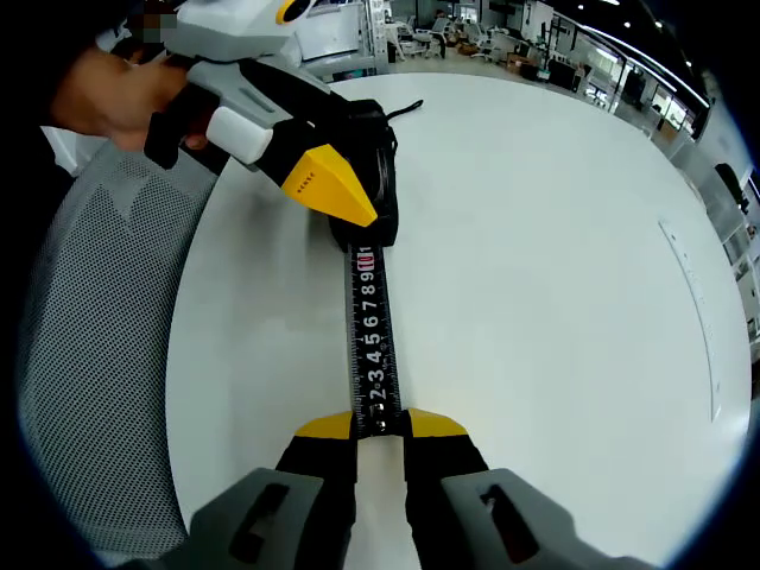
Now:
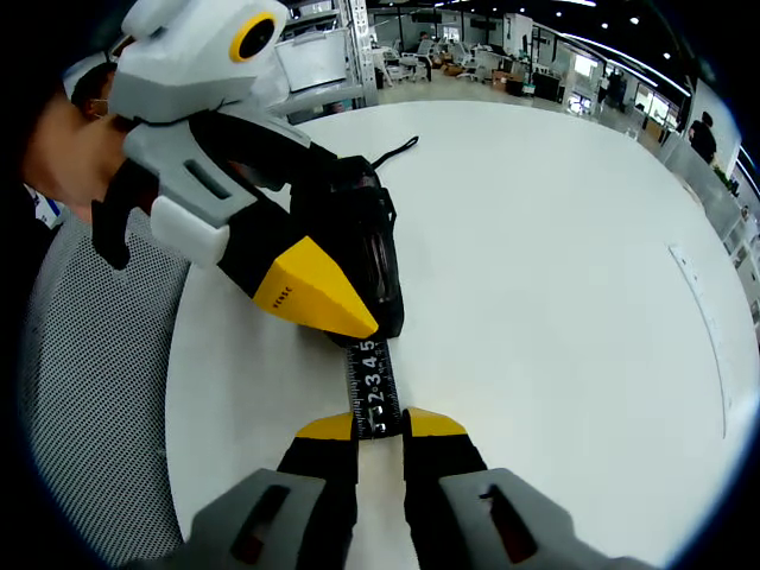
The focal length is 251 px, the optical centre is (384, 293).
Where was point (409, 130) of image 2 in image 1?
[416, 94]
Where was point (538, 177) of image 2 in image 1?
[533, 142]
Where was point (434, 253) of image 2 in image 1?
[431, 189]
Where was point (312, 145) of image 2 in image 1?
[332, 93]
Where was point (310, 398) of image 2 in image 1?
[314, 300]
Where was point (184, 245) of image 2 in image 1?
[236, 141]
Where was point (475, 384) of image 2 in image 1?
[463, 292]
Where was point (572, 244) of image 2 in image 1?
[559, 196]
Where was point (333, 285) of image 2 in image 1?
[346, 179]
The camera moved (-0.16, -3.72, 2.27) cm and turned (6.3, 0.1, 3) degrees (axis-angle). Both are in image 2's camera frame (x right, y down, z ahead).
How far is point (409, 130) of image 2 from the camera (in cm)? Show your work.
In image 1: (416, 94)
Lens distortion: too large to triangulate
Estimated depth ~ 29.8 cm
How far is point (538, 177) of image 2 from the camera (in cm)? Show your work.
In image 1: (533, 142)
Lens distortion: too large to triangulate
Estimated depth ~ 22.3 cm
